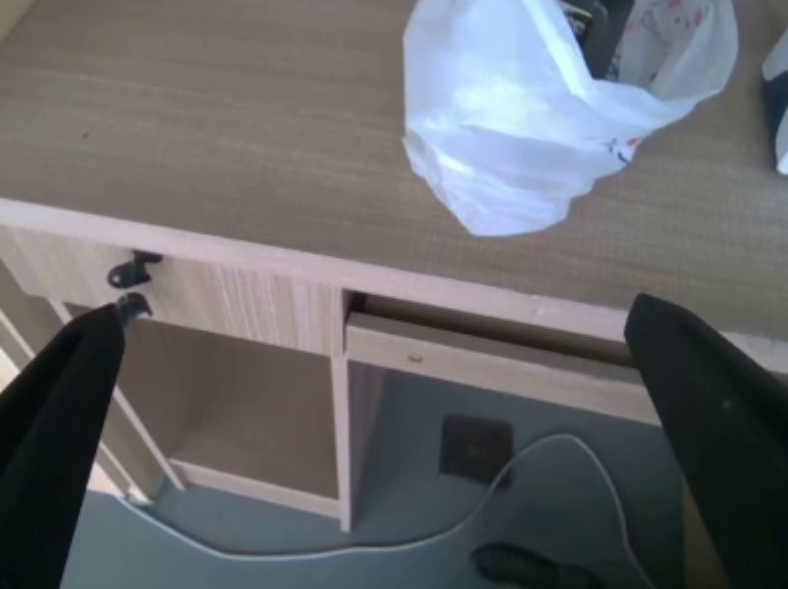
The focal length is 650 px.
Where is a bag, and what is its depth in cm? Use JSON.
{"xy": [550, 89], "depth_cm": 31.1}
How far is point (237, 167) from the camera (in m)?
0.441
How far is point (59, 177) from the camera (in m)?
0.442
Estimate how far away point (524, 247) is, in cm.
39.9
